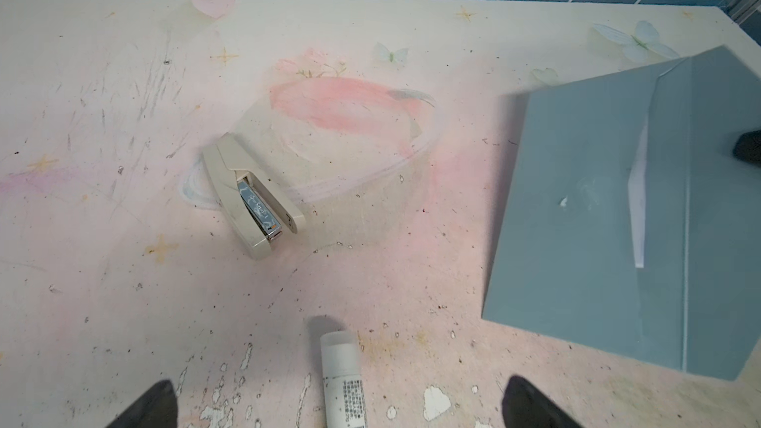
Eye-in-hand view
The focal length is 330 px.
To hold on to the pale stapler at <256, 202> with a single half-width crop, which side should I cut away, left or right? right
Moving sideways at a steady speed, the pale stapler at <256, 202> would exit the picture slowest by heading which way, right or left? right
Should a hand pushing the envelope at <657, 241> toward the gripper rest on its left side, camera's view? no
If the next step is grabbing the envelope at <657, 241>, which way, left or right in the camera image, should the gripper head? right
